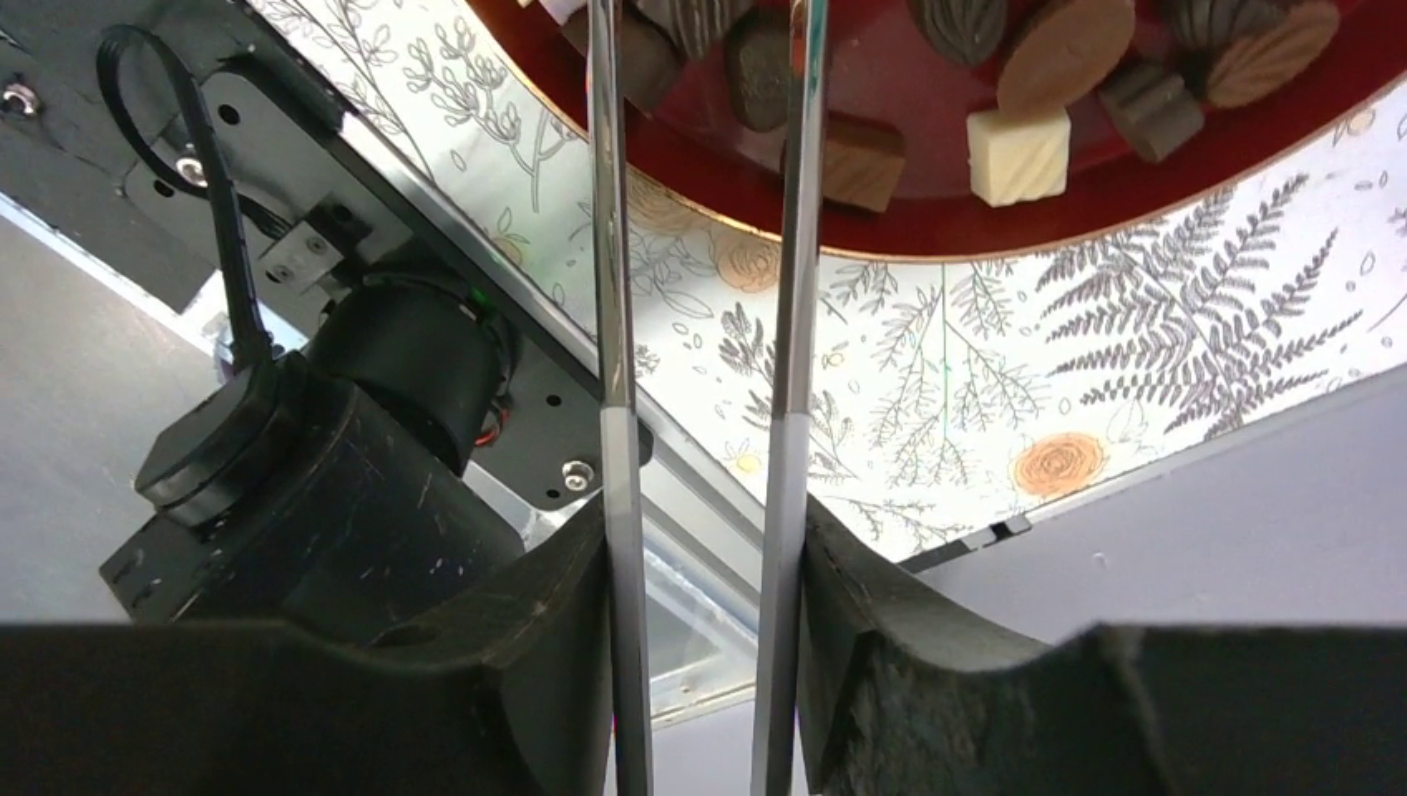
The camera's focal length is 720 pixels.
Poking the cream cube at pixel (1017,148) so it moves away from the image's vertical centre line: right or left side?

left

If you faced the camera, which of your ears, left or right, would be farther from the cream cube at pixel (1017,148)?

right

